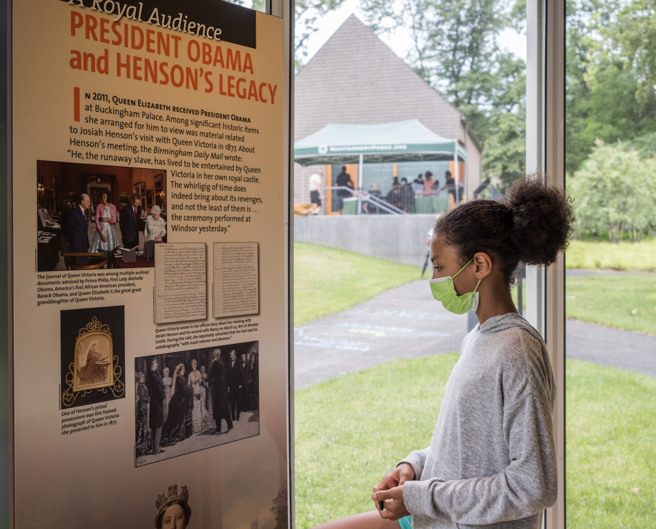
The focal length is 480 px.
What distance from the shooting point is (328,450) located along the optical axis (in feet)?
9.55

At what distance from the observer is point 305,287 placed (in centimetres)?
301

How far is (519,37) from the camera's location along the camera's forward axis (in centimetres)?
242

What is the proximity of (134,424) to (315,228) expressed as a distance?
1.64m

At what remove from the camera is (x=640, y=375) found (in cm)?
241

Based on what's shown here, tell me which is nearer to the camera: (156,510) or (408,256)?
(156,510)

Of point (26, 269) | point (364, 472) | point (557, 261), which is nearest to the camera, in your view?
point (26, 269)

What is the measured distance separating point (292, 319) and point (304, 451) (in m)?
1.36

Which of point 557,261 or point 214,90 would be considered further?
point 557,261

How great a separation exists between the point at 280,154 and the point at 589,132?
156cm

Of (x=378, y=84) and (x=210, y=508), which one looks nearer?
(x=210, y=508)

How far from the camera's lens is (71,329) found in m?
1.26

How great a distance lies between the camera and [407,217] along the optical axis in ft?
10.4

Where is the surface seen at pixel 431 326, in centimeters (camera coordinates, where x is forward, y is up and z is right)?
(332, -43, 71)

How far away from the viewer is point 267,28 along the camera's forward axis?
1.64 meters

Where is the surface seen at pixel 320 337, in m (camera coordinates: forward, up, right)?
(3.20, -0.48, -0.05)

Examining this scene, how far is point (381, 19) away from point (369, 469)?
2.54 metres

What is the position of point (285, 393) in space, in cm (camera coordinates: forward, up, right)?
(170, -45, -15)

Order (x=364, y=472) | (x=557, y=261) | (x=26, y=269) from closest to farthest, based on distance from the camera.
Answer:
1. (x=26, y=269)
2. (x=557, y=261)
3. (x=364, y=472)

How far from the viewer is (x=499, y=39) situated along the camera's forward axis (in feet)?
8.41

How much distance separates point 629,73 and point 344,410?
2.44 metres

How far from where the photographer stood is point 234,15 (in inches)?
61.1

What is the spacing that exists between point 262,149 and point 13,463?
3.69ft
